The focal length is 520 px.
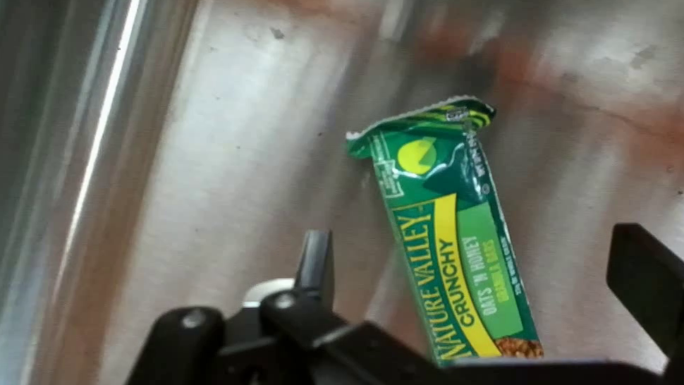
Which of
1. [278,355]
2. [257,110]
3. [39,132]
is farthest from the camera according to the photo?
[257,110]

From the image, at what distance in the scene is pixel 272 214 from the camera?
0.688 ft

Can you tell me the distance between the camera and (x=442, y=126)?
0.600 ft

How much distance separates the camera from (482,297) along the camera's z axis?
18.9cm

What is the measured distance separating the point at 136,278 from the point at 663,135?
0.218 meters

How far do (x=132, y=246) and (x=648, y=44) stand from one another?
0.709 ft

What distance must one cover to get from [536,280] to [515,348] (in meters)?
0.031

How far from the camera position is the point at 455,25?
192 mm

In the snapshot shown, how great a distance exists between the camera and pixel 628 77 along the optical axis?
191 millimetres

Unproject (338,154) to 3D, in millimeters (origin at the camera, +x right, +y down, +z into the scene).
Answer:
(-1, -15, 204)

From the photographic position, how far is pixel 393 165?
0.603 feet

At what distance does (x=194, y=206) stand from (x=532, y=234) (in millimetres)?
136

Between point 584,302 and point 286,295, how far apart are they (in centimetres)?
14.4

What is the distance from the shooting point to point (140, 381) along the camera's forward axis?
9.4cm

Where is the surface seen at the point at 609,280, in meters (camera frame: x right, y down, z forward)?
(0.083, 0.028, 0.156)

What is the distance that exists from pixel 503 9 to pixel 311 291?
131mm

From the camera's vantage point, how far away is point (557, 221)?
0.202 meters

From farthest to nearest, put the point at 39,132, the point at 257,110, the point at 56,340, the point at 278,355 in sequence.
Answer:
the point at 56,340, the point at 257,110, the point at 39,132, the point at 278,355

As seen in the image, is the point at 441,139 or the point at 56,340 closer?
the point at 441,139

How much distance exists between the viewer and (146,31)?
184 mm

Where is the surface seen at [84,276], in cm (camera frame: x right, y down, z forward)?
(-10.5, 3.4, 21.9)

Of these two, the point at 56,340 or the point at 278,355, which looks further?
the point at 56,340
